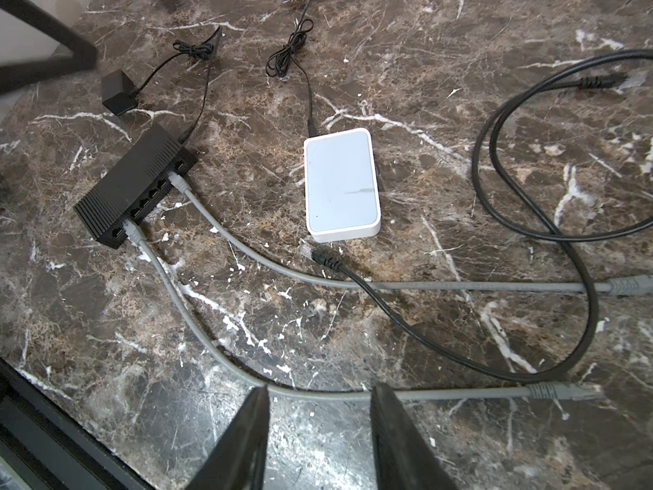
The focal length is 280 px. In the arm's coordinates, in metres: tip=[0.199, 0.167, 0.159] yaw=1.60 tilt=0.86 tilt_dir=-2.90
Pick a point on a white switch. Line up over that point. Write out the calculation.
White switch: pixel (340, 183)
Where the gripper would land: (360, 373)
Offset right in the picture: about -0.007 m
Offset up in the picture: about 0.158 m
Picture right, in the arm's axes = (cos(yaw), sin(yaw)) = (cos(1.60), sin(1.60)) = (-0.029, 1.000)
Picture up, in the arm's axes = (-sin(yaw), cos(yaw)) = (-1.000, -0.029)
Move = offset right * picture right + offset up * picture up = -0.007 * (-0.029, 1.000) + 0.158 * (-1.000, -0.029) = (-0.158, -0.012) m
Target = tip + move = (0.199, 0.167) + (-0.158, -0.012) = (0.041, 0.155) m
Length of the move = sqrt((-0.158)^2 + (-0.012)^2) = 0.158 m
Lined up before moving (within 0.02 m)? 0.158 >= 0.02, so no
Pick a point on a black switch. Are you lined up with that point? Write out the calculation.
Black switch: pixel (127, 187)
Where the gripper would land: (360, 373)
Offset right in the picture: about -0.256 m
Offset up in the picture: about 0.187 m
Picture right, in the arm's axes = (cos(yaw), sin(yaw)) = (cos(1.60), sin(1.60)) = (-0.029, 1.000)
Picture up, in the arm's axes = (-sin(yaw), cos(yaw)) = (-1.000, -0.029)
Move = offset right * picture right + offset up * picture up = -0.256 * (-0.029, 1.000) + 0.187 * (-1.000, -0.029) = (-0.180, -0.261) m
Target = tip + move = (0.199, 0.167) + (-0.180, -0.261) = (0.019, -0.094) m
Length of the move = sqrt((-0.180)^2 + (-0.261)^2) = 0.317 m
Lined up (within 0.02 m)? 0.317 >= 0.02, so no
